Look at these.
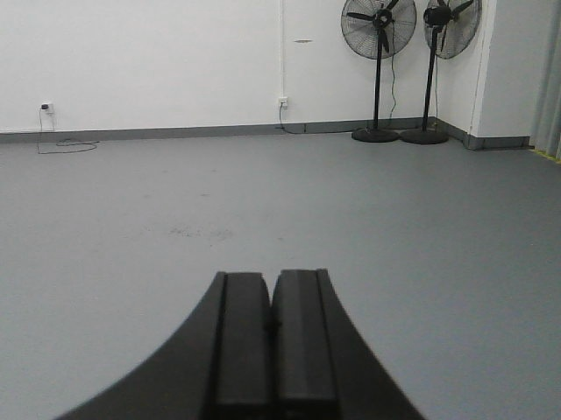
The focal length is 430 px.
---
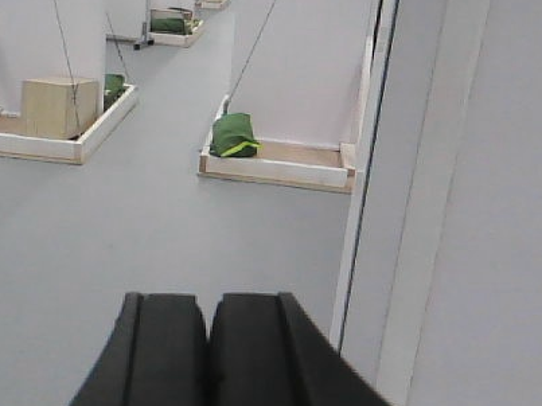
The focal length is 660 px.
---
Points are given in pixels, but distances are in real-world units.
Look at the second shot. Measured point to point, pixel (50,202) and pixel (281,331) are 246 cm apart.
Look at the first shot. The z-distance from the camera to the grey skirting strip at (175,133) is 386 cm.
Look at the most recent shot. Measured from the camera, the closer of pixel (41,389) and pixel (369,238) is pixel (369,238).
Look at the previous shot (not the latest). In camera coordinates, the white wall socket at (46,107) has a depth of 370 cm.
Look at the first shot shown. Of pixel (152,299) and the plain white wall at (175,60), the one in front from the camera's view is pixel (152,299).
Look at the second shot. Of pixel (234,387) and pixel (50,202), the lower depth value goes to pixel (234,387).
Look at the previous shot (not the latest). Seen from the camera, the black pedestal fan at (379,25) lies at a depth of 343 cm.
